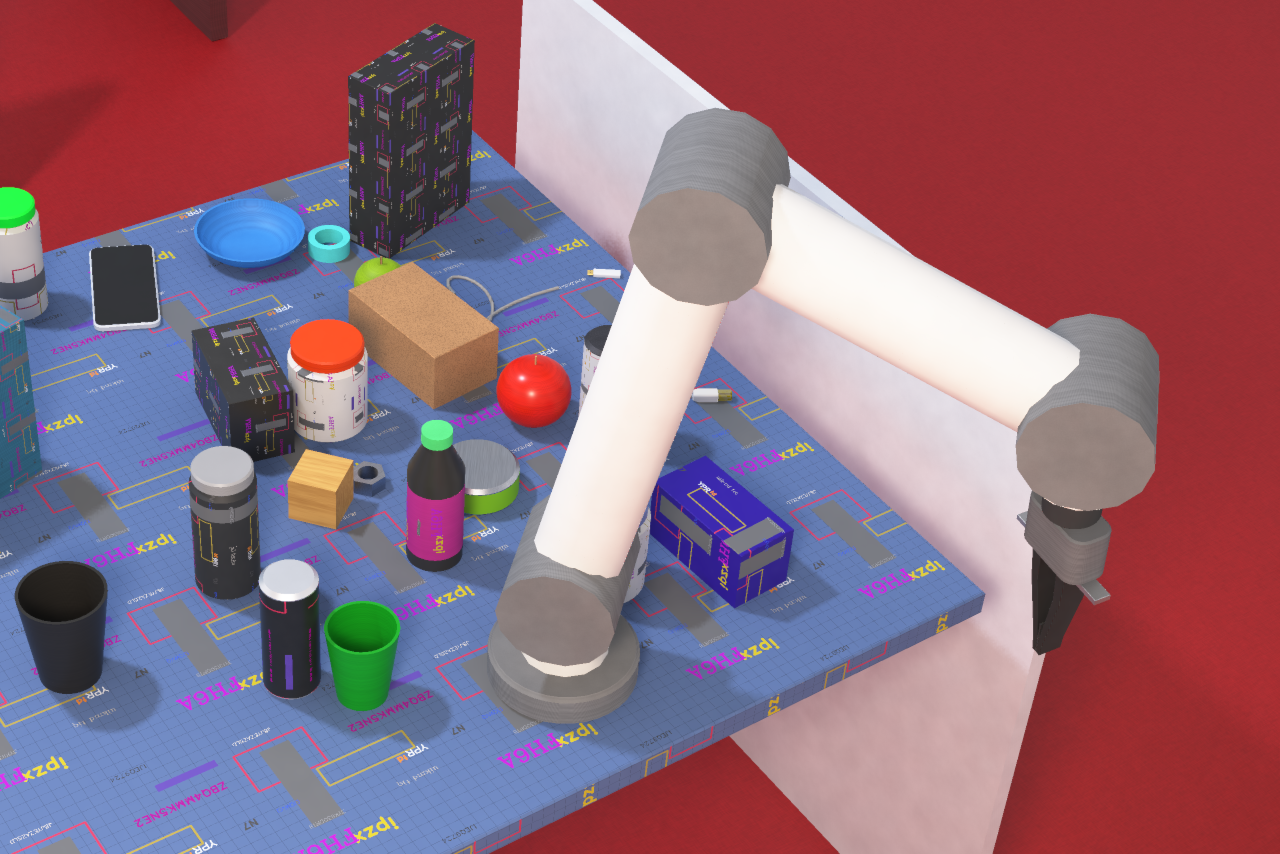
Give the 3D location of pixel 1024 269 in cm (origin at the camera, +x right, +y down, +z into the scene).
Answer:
(64.3, -26.3, 389.4)

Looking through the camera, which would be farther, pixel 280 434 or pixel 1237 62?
pixel 1237 62

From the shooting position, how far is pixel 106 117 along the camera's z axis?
13.248 feet

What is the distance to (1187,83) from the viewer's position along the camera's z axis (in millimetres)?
4396

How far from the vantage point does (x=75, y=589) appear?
2123 mm

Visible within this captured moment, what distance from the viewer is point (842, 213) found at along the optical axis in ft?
8.063

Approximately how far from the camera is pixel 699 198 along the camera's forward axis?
5.758ft

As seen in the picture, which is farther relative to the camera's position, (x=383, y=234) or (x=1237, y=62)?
(x=1237, y=62)

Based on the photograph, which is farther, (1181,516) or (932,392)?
(1181,516)

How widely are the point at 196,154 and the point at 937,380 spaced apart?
239.7 cm

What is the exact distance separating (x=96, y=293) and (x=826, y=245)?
106.7 centimetres

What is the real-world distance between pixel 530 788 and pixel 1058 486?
22.09 inches

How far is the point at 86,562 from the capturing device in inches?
88.73

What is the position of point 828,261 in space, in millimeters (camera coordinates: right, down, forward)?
(145, -128, 1797)

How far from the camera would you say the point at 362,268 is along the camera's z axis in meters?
2.568

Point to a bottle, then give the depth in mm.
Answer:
(435,500), 2219 mm

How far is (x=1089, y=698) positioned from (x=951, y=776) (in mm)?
566

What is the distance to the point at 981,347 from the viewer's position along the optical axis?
1811 mm
